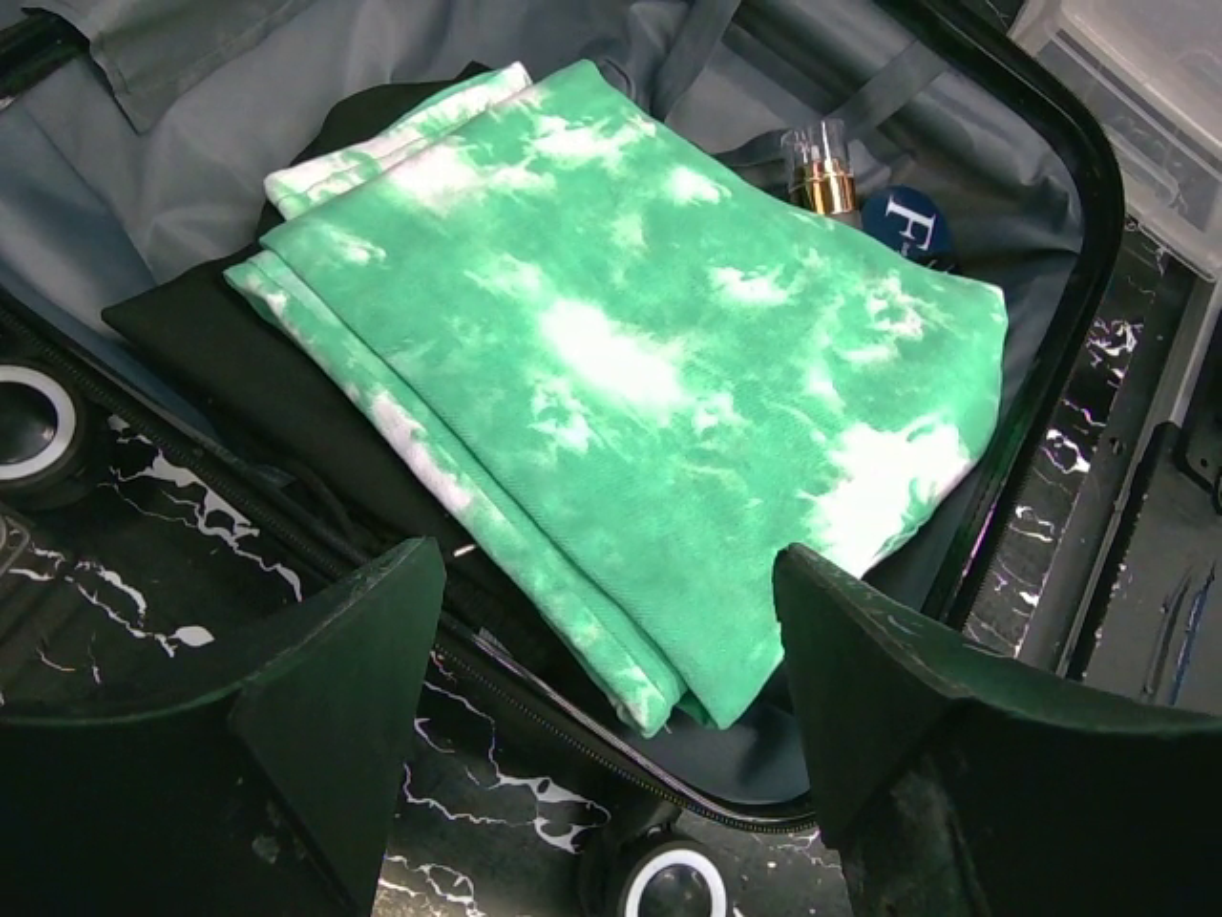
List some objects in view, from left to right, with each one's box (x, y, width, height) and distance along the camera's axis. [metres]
1. open gray suitcase: [0, 0, 1123, 858]; 0.319 m
2. black folded clothing: [103, 65, 455, 600]; 0.272 m
3. green tie-dye shirt: [229, 63, 777, 673]; 0.324 m
4. gold perfume bottle: [781, 118, 80, 109]; 0.407 m
5. clear plastic container: [1012, 0, 210, 279]; 0.486 m

